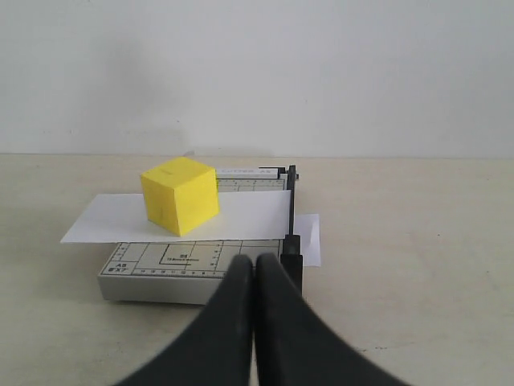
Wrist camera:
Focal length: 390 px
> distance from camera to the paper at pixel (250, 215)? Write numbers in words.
four hundred sixty-eight millimetres
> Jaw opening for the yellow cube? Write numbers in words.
eighty-two millimetres
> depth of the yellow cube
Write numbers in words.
four hundred twelve millimetres
